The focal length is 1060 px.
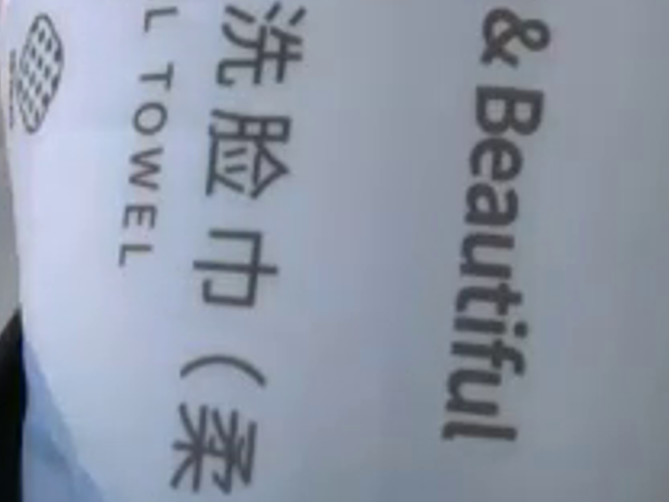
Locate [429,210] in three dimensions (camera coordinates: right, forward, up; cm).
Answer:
(0.7, 7.6, 0.3)

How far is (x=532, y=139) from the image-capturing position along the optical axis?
75 millimetres

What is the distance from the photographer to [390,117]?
0.08 m

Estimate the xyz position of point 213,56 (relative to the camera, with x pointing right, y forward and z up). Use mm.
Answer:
(-9, 78, 14)

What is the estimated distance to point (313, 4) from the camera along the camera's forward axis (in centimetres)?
7.7

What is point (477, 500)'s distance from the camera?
74 mm

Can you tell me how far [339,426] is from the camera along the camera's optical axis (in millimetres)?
75

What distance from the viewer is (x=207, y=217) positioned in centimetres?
7.7

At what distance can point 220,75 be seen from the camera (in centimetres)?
7.8

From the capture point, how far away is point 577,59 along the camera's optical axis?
0.248 feet

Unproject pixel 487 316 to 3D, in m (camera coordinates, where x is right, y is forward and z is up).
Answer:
(0.011, 0.075, -0.005)

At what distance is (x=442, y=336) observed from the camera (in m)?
0.07
